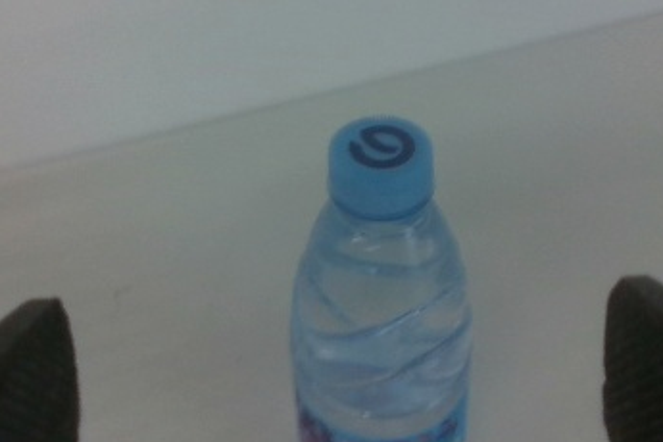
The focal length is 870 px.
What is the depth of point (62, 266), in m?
0.472
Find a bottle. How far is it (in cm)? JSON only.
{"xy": [381, 343], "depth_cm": 28.7}
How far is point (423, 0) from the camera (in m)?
0.554
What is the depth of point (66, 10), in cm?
48.4
